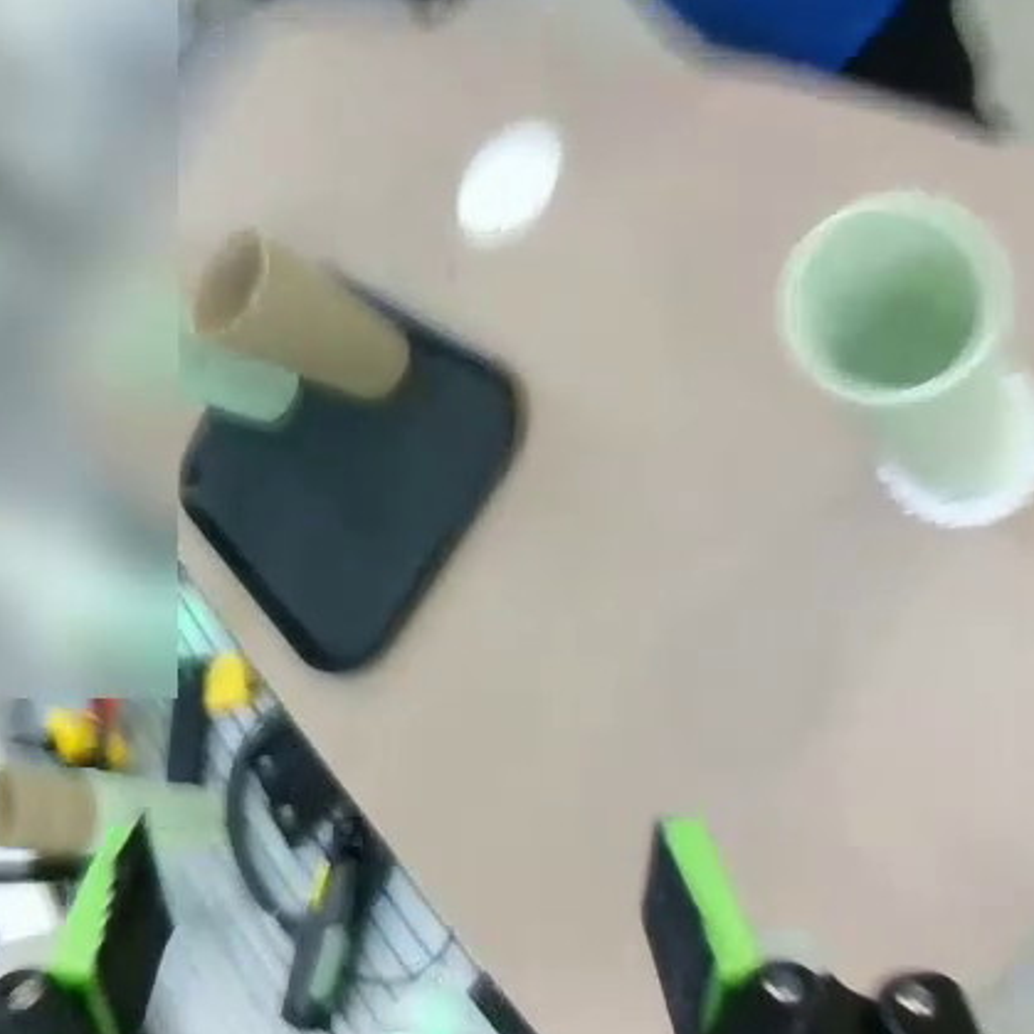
In the OpenGL convention, where the camera looks down the negative z axis, which object has a z value nearer to zero, the mint cup at pixel [894, 324] or the brown cup at pixel [297, 314]?
Options: the mint cup | the brown cup
Answer: the mint cup
Suppose a hand passes sideways just in front of the lens, blocking the mint cup at pixel [894, 324] earlier than the brown cup at pixel [297, 314]. From which side, left or right, did it enter?
Options: left | right
Answer: right
From the camera's view, the mint cup at pixel [894, 324] is on which side of the brown cup at pixel [297, 314]: right or left?
Options: left | right
Answer: right
